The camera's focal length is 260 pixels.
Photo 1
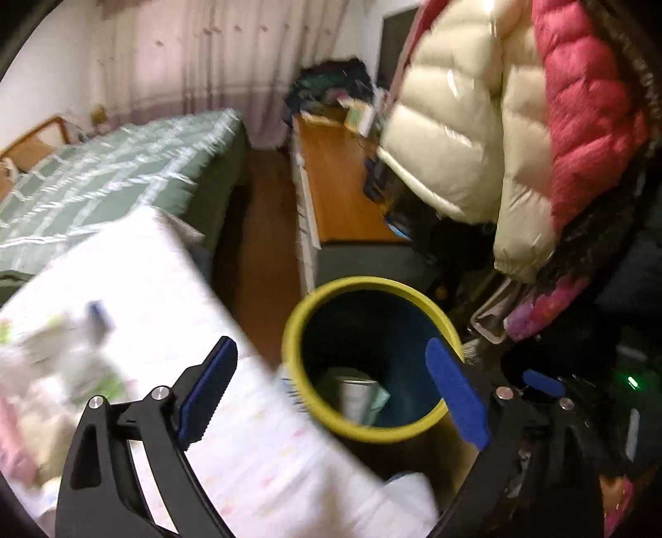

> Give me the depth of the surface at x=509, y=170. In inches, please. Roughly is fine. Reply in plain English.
Roughly 9 inches.
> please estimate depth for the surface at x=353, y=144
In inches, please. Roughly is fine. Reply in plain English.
The depth is 49 inches.
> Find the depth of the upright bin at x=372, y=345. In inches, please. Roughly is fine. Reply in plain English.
18 inches, roughly.
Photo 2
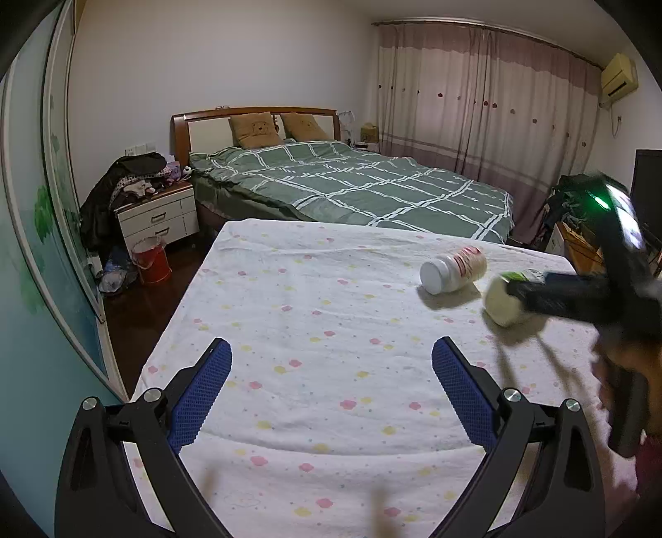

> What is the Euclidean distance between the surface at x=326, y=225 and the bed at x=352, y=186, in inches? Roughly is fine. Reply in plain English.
I'd say 39 inches.
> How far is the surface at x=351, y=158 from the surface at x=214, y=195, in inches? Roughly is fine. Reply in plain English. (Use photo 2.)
Just about 47 inches.
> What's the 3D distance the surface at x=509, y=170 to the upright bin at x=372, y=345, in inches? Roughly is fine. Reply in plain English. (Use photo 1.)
~15 inches
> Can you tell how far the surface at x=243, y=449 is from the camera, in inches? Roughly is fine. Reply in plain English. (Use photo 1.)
6 inches from the camera.
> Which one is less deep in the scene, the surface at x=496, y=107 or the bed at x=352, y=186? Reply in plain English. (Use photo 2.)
Looks like the bed at x=352, y=186.
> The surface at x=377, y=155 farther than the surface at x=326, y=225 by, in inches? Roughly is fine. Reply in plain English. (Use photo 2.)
Close to 74 inches.
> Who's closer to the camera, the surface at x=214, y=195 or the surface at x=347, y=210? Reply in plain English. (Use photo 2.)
Should be the surface at x=347, y=210.
